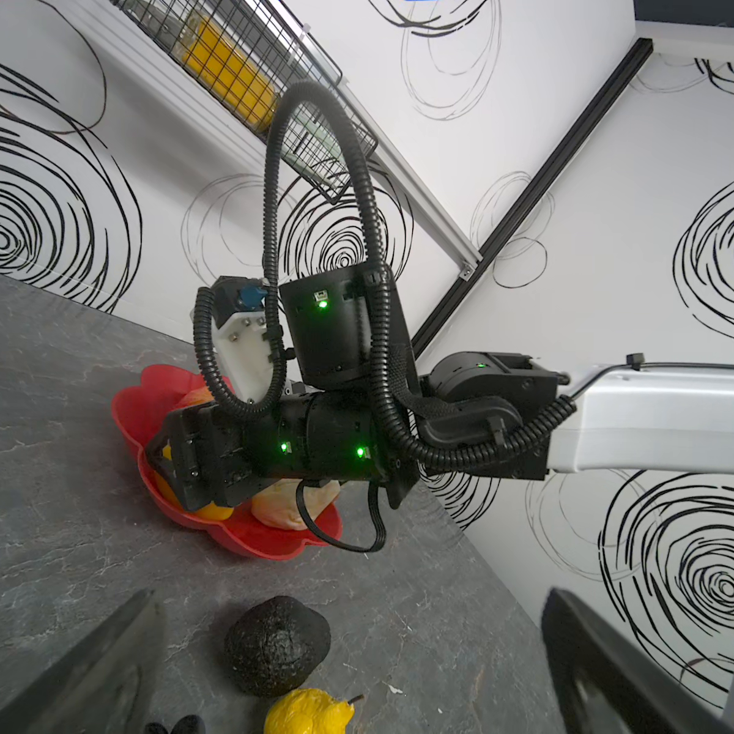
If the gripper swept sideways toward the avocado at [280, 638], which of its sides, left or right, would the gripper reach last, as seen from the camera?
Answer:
Left
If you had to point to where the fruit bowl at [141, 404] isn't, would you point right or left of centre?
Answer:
Right
